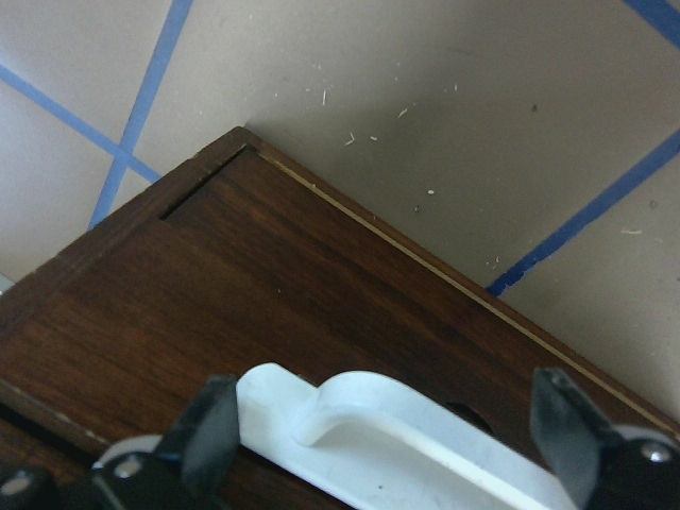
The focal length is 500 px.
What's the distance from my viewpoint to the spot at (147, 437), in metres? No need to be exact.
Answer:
0.15 metres
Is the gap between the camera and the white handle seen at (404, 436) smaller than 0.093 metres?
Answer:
no
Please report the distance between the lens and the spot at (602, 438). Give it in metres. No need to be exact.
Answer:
0.11 metres
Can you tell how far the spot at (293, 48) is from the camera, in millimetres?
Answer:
258 millimetres
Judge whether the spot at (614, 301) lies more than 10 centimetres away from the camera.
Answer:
yes
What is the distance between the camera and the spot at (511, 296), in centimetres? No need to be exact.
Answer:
30 centimetres
